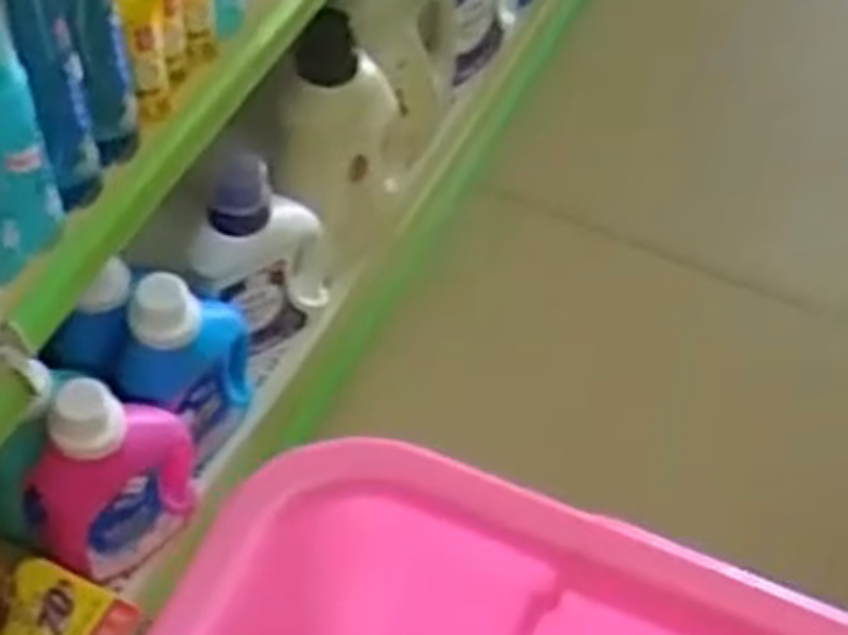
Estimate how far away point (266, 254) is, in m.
1.153
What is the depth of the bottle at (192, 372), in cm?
111.8
